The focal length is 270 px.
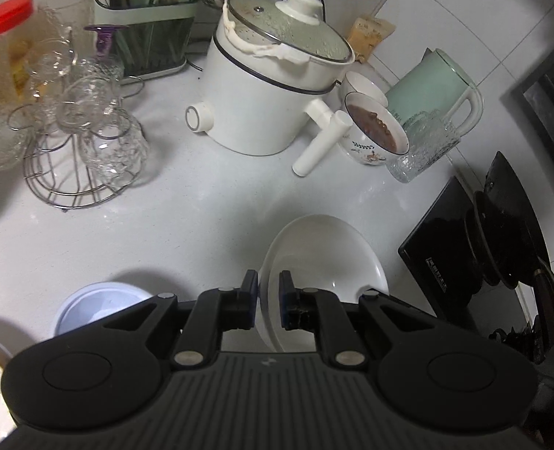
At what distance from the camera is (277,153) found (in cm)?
40.5

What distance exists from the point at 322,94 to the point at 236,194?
0.164m

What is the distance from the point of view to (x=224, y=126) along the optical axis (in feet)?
1.091

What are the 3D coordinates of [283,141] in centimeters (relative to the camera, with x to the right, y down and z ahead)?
(1.0, -11.8, 37.5)

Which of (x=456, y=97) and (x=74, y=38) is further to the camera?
(x=456, y=97)

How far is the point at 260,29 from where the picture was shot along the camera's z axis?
8.62 inches

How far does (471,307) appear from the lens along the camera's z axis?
1.478 feet

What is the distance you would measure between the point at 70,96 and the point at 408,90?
2.040 ft

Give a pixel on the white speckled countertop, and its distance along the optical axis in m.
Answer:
[205, 210], 0.315 m

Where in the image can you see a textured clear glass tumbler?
[422, 148]

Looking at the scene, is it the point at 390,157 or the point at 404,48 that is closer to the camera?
the point at 390,157

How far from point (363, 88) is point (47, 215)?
621 millimetres

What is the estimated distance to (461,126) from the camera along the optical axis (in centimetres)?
49.3

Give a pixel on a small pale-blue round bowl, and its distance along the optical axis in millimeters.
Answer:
(99, 306), 200 millimeters

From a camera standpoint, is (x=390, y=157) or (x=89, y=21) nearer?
(x=89, y=21)

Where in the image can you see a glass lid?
(283,29)

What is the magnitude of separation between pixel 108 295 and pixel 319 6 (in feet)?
1.210

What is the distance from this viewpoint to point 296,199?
0.382 meters

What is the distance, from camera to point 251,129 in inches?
13.03

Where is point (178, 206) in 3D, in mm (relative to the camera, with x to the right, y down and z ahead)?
(-114, -21, 303)

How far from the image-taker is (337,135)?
0.306 metres
